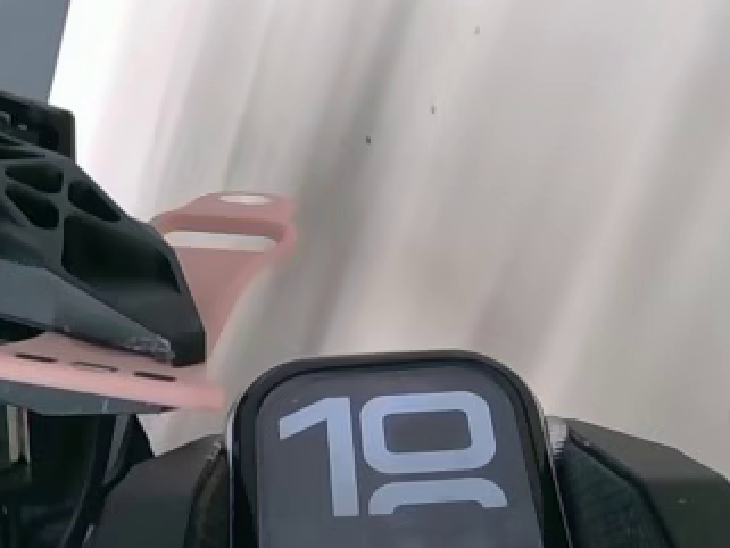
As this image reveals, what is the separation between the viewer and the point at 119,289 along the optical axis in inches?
4.91

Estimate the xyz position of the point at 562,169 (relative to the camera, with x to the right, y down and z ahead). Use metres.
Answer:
(0.039, -0.020, 0.185)

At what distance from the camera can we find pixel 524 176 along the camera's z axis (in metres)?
0.19

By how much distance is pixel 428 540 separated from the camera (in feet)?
0.29

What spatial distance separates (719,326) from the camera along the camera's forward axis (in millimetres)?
147

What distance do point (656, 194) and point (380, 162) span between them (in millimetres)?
96

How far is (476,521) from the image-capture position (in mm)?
89

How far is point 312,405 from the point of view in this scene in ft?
0.32

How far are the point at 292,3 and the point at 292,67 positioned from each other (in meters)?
0.03

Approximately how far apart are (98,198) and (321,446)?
0.209 ft

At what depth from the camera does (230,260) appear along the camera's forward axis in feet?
0.59

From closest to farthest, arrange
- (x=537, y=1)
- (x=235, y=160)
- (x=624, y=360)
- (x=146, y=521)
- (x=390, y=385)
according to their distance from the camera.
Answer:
(x=146, y=521) < (x=390, y=385) < (x=624, y=360) < (x=537, y=1) < (x=235, y=160)

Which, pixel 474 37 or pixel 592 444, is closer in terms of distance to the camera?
pixel 592 444

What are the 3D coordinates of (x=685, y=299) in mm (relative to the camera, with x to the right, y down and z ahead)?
(53, 5, 153)

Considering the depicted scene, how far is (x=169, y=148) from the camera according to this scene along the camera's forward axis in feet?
1.32

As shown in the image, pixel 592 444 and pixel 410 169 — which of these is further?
pixel 410 169

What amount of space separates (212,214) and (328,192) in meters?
0.07

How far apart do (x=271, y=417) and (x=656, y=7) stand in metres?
0.12

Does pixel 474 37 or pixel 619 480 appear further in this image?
pixel 474 37

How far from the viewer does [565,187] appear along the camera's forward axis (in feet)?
0.60

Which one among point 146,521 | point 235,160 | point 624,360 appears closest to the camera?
point 146,521

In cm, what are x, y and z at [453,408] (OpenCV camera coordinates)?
(1.0, 1.5, 9.8)

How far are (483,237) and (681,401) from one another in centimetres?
6.5
